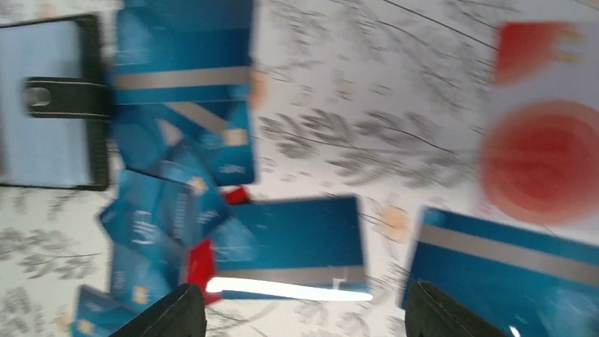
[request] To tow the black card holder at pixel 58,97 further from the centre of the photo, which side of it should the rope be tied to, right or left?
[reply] Left.
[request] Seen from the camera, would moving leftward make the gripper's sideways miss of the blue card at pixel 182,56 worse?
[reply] No.
